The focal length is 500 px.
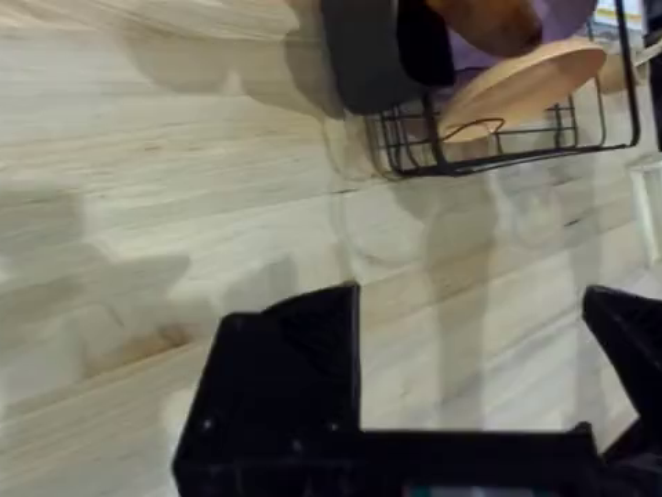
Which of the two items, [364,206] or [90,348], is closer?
[90,348]

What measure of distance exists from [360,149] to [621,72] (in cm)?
52.5

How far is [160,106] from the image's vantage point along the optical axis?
1.264ft

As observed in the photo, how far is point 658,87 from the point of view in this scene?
70.63 inches

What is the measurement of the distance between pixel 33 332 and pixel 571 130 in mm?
707

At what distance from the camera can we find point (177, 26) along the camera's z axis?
0.40 meters

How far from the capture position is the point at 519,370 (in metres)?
0.62

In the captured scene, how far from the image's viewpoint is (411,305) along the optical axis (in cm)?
52.1

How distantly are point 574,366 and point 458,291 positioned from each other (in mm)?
271

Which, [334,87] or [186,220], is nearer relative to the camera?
[186,220]

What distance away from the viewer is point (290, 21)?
456 millimetres

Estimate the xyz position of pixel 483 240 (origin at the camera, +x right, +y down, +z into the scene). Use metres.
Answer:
(0.183, -0.009, 0.593)

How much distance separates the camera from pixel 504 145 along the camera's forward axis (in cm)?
62.3

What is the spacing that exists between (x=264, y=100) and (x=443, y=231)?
0.798ft

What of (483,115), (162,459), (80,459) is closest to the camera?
(80,459)

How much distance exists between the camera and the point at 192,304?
390mm

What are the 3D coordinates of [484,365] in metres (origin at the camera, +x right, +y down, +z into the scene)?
(0.182, 0.138, 0.583)

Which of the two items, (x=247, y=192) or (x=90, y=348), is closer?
(x=90, y=348)

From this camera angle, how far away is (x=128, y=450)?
0.36m

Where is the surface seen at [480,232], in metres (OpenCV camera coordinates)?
(0.180, -0.019, 0.593)

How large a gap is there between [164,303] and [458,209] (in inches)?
13.48

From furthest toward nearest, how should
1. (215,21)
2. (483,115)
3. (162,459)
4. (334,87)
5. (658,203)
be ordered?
1. (658,203)
2. (483,115)
3. (334,87)
4. (215,21)
5. (162,459)

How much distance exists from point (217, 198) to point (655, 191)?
76.5 centimetres
